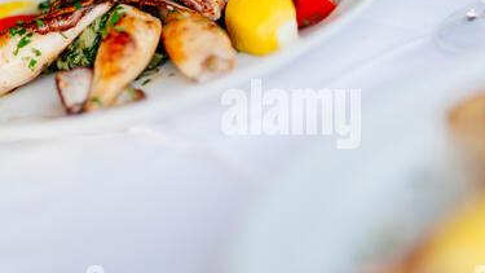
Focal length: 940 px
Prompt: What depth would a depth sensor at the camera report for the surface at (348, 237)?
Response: 35.6 cm

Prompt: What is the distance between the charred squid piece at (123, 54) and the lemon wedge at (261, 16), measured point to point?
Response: 8.9 cm

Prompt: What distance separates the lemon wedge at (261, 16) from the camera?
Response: 58.7 cm

